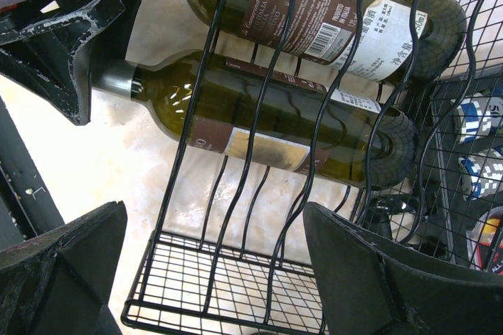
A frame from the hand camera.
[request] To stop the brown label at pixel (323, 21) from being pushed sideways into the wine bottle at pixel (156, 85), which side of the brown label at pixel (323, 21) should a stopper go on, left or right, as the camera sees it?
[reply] Left.
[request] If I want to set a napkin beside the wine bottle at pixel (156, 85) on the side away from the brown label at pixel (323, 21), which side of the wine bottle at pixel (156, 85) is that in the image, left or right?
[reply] Left.
